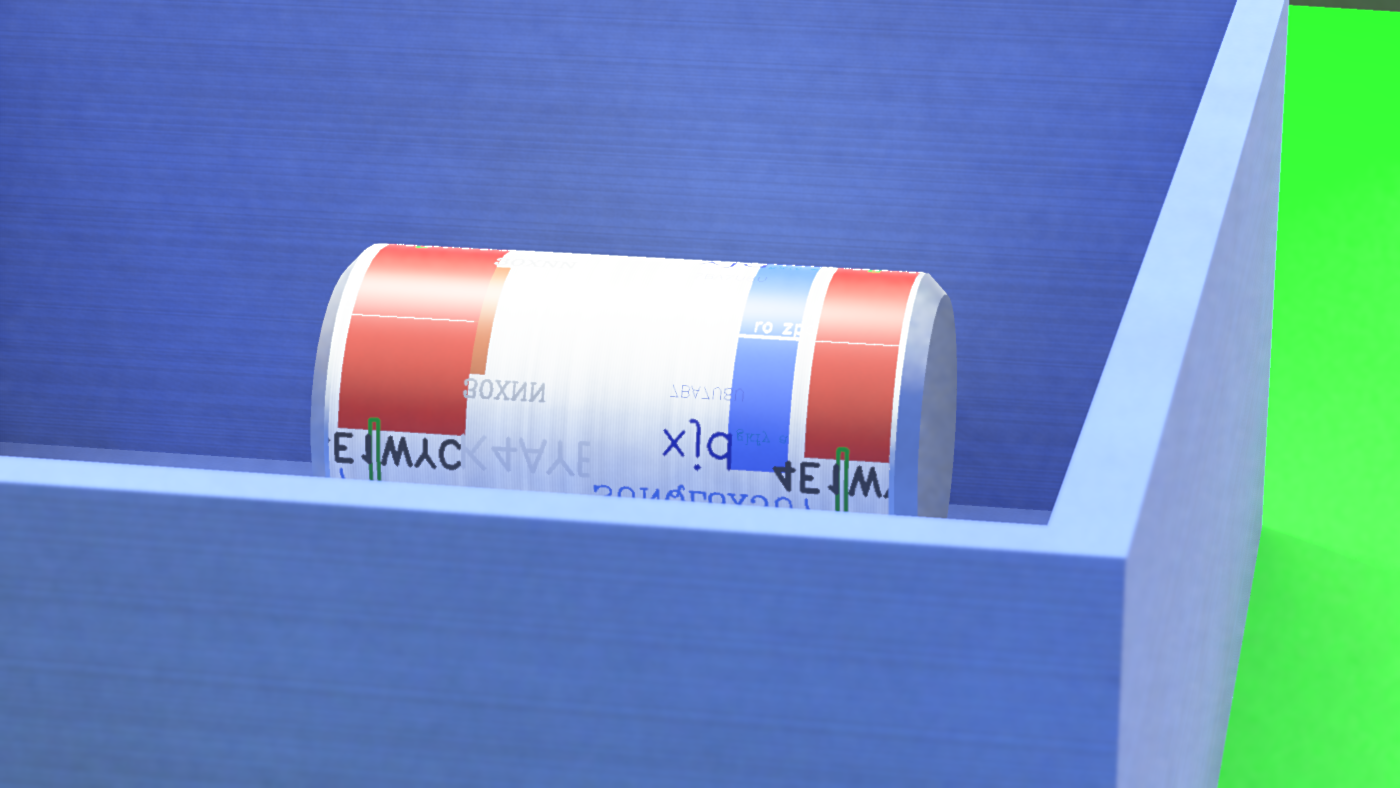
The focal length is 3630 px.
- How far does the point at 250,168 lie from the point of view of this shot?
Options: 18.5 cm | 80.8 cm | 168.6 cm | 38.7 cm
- 80.8 cm
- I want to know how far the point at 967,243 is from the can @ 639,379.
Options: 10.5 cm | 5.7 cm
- 10.5 cm
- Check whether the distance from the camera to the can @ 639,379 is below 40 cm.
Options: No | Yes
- No
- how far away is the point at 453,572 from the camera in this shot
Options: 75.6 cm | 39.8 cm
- 39.8 cm
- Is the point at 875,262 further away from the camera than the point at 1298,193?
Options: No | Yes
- No
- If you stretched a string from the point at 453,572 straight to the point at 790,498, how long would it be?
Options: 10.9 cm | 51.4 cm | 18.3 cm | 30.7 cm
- 30.7 cm
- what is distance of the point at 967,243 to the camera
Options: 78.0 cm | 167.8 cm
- 78.0 cm
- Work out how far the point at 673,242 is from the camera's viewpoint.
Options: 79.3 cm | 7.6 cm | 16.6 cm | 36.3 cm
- 79.3 cm
